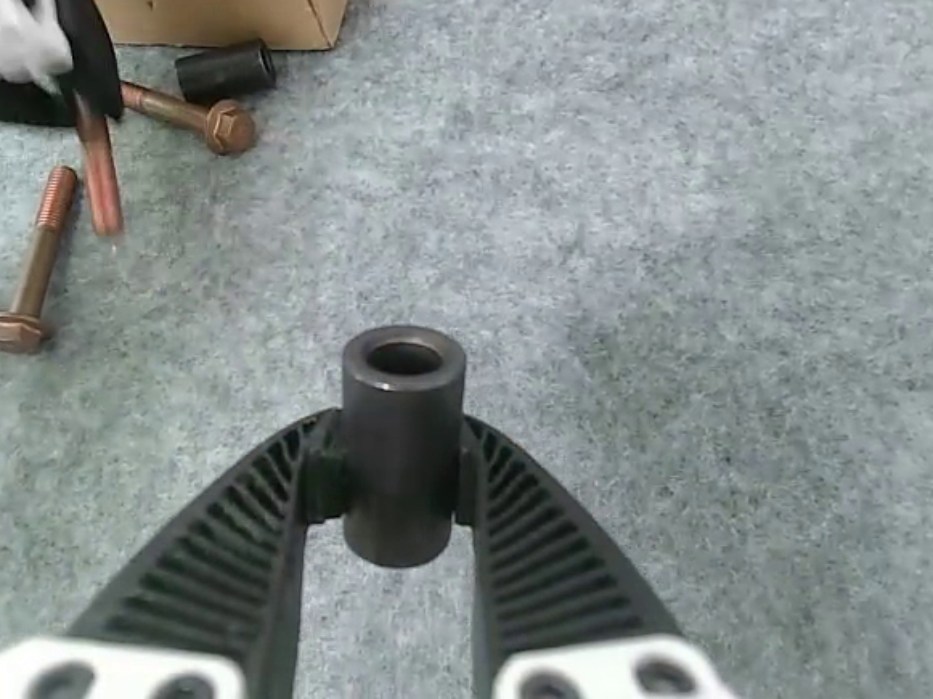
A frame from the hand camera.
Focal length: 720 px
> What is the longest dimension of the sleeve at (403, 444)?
approximately 4.1cm
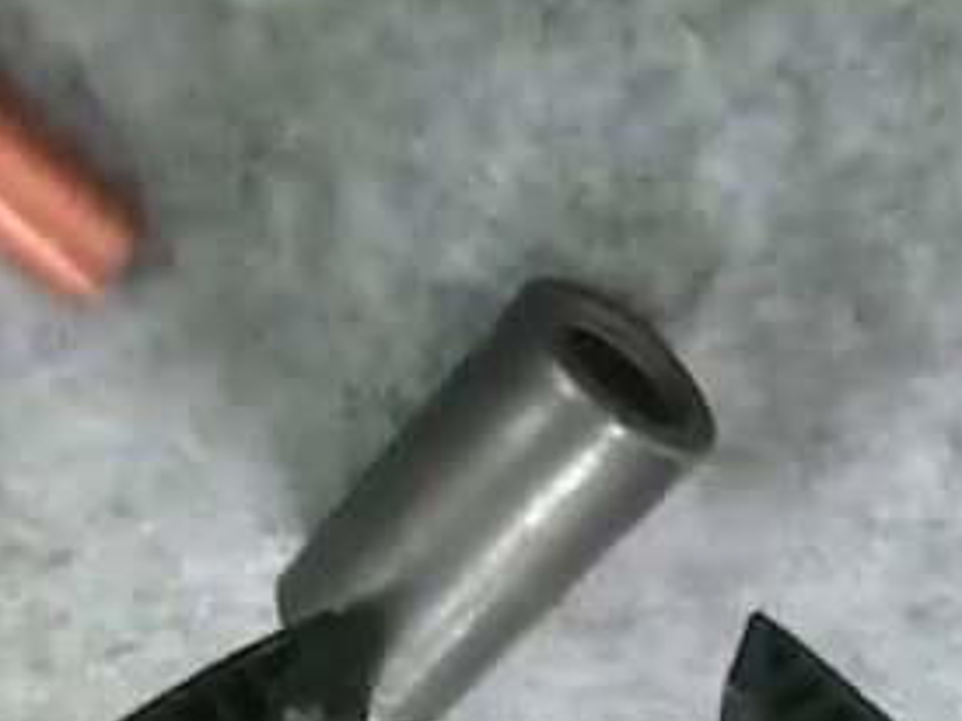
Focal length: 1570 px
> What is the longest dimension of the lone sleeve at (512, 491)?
approximately 3.0cm
